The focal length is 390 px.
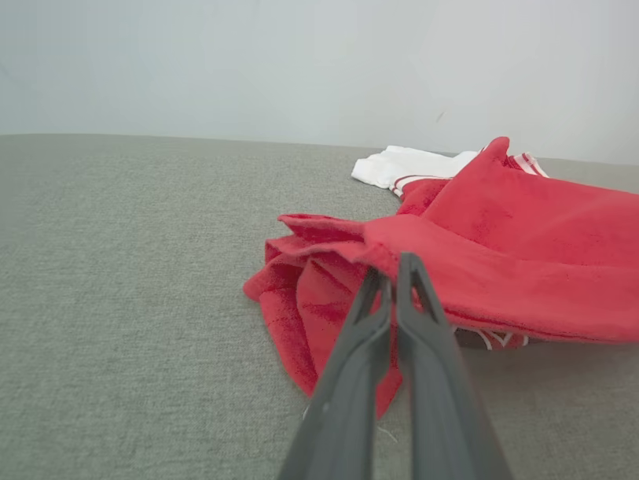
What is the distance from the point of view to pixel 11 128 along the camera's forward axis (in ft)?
1.911

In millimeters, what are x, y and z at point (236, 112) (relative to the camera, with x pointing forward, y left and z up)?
(580, 116, 183)

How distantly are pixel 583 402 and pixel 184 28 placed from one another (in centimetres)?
58.8

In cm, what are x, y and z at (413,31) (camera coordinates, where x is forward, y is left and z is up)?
(52.4, -13.2, 29.5)

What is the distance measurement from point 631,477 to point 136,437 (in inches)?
8.64

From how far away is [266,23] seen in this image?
522mm

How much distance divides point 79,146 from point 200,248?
224 millimetres

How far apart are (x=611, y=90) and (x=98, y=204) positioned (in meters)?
0.732

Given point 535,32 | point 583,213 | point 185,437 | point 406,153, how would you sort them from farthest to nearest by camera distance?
point 535,32 → point 406,153 → point 583,213 → point 185,437

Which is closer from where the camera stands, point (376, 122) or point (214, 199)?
point (214, 199)

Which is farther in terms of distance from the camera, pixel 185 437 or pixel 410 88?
pixel 410 88

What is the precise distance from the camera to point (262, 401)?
0.576 ft

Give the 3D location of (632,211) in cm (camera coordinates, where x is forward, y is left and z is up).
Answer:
(24.8, -23.5, 2.3)

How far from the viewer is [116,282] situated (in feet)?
0.762

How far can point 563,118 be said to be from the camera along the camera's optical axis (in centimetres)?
58.6

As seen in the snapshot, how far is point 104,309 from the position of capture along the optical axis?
216 millimetres

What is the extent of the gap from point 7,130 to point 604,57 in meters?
0.888

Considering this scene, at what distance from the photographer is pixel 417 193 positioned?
0.977ft

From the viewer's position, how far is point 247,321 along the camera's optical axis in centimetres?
21.0

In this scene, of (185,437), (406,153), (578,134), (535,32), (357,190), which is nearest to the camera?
(185,437)

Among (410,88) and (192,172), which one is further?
(410,88)

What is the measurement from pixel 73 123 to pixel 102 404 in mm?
526

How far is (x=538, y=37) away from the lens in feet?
1.720
